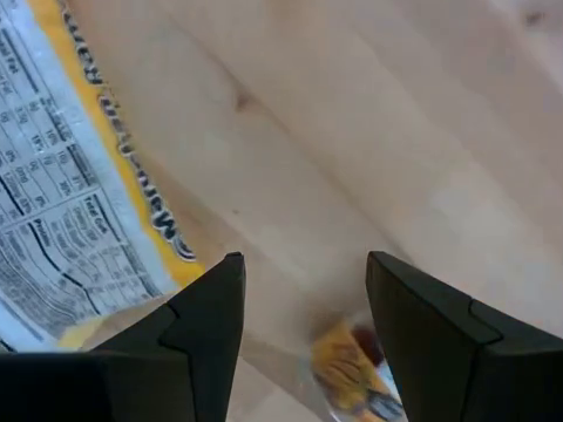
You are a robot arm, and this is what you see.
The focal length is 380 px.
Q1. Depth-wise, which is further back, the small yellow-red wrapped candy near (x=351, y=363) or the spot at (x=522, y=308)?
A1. The spot at (x=522, y=308)

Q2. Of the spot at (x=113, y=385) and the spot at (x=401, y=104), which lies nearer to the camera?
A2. The spot at (x=113, y=385)

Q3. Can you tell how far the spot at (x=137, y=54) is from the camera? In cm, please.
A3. Approx. 14.4 centimeters

